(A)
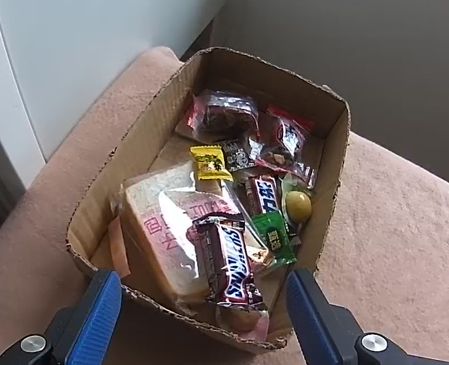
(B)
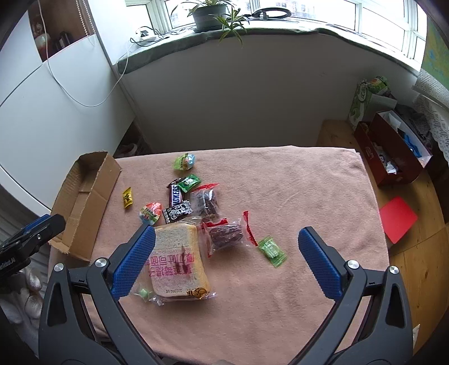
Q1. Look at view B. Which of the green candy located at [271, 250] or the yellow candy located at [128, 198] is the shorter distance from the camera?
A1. the green candy

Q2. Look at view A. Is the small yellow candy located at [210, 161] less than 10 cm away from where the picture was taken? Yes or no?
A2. no

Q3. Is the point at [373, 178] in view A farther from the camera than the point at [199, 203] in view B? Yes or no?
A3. yes

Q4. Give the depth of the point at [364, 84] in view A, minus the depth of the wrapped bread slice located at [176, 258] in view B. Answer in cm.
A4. 58.8 cm

